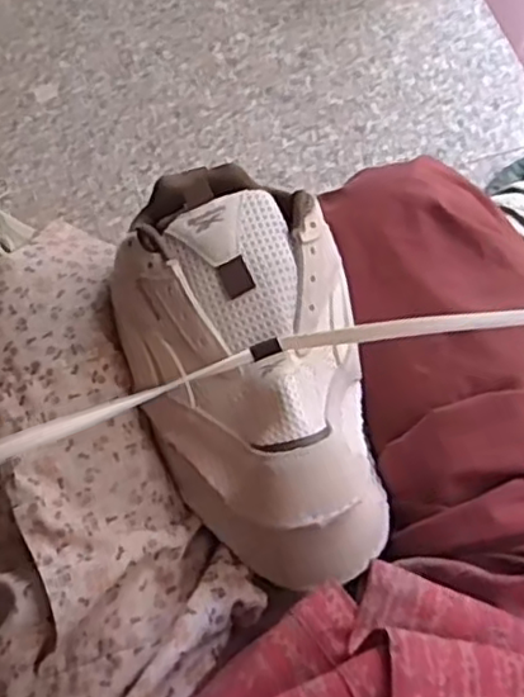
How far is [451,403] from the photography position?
16.38 inches

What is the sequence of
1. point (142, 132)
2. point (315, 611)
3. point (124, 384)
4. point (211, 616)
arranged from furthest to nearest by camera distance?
point (142, 132), point (124, 384), point (211, 616), point (315, 611)

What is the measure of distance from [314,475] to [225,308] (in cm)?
9.6

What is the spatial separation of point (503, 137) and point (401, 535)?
712mm

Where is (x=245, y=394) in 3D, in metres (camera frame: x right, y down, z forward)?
(-0.009, 0.023, 0.395)

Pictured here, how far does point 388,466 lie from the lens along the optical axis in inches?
16.78

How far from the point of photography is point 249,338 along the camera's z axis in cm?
39.1

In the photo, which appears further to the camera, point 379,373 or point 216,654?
point 379,373

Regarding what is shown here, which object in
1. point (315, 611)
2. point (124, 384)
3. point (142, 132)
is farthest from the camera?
point (142, 132)

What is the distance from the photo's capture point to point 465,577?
378 millimetres

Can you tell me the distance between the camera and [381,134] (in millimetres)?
964

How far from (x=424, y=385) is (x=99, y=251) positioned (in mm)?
221

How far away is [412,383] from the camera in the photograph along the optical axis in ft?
1.41

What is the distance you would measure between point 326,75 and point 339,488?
2.496ft

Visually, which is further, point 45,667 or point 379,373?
point 379,373

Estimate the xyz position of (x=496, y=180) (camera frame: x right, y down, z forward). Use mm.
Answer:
(288, -209, 933)

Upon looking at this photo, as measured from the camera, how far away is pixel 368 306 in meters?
0.45

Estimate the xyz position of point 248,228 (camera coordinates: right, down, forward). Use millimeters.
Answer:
(-8, -66, 404)

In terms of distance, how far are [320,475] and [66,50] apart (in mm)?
854

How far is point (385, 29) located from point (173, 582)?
2.818 feet

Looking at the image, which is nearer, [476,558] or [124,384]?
[476,558]

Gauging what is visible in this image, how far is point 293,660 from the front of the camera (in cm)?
34.0

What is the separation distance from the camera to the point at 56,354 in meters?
0.42
